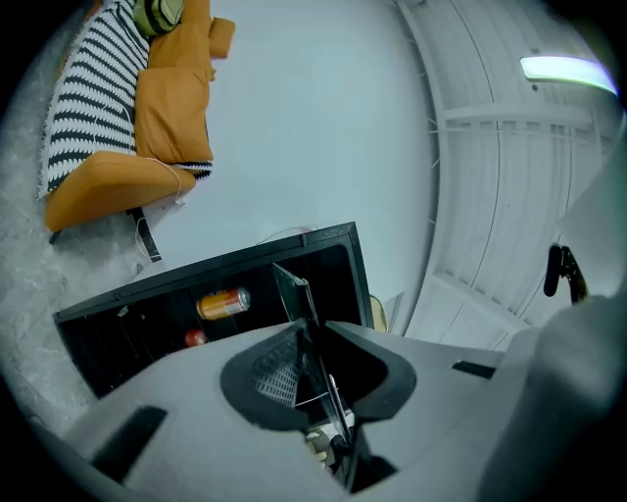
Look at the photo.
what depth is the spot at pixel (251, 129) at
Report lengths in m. 0.679 m
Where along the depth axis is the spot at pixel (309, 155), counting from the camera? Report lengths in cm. 84.5 cm
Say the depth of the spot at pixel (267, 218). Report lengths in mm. 888 mm
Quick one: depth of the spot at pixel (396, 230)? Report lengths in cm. 133.3 cm
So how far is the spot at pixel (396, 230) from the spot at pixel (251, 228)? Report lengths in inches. 50.5 in
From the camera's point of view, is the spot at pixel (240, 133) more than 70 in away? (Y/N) N
